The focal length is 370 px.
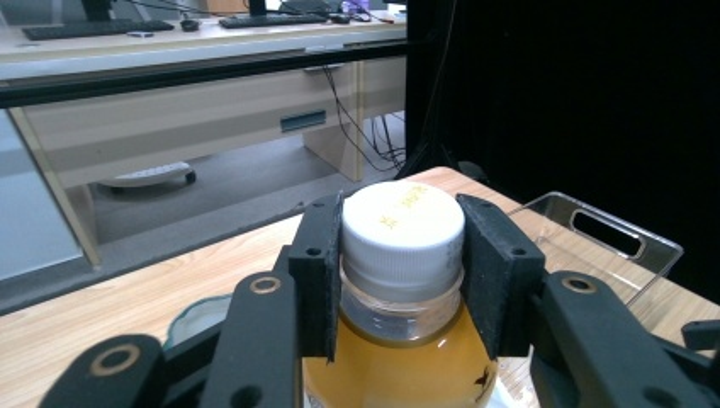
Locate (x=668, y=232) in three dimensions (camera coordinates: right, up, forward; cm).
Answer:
(98.8, -8.9, 117.4)

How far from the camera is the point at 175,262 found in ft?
1.609

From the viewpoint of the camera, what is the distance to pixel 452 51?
4.560ft

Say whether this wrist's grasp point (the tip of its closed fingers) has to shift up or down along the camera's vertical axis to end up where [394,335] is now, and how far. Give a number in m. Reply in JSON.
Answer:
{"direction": "down", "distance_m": 0.024}

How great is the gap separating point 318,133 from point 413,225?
6.669 ft

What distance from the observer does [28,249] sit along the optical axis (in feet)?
3.959

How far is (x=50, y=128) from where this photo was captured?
3.690ft

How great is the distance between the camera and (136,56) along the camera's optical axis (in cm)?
113.4

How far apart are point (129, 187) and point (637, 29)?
7.019 ft

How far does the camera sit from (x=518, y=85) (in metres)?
1.416

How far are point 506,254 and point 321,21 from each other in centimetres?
175.4

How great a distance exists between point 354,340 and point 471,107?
5.374 feet

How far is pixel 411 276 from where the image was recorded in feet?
0.274

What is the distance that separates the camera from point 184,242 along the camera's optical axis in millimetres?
1472

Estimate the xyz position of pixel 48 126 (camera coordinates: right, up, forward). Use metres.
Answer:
(-0.959, 0.238, 1.122)

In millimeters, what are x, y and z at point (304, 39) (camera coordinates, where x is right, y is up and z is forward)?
(-212, 622, 1392)

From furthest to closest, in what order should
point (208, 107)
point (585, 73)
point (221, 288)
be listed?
point (208, 107) > point (585, 73) > point (221, 288)

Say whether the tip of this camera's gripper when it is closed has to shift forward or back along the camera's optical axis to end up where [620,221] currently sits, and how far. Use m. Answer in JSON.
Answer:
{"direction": "forward", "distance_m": 0.330}

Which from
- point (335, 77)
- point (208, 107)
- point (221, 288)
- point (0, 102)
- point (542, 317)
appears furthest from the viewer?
point (335, 77)

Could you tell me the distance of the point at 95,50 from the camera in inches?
42.30

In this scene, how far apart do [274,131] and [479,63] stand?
88.3 centimetres

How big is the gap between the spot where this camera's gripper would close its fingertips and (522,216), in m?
0.418

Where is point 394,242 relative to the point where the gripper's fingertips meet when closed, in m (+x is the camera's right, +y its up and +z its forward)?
(-0.002, -0.001, -0.031)

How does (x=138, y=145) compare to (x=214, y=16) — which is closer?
(x=138, y=145)

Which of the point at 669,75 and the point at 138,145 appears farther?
the point at 138,145

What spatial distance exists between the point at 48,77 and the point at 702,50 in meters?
1.785

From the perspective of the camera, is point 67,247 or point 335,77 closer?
point 67,247
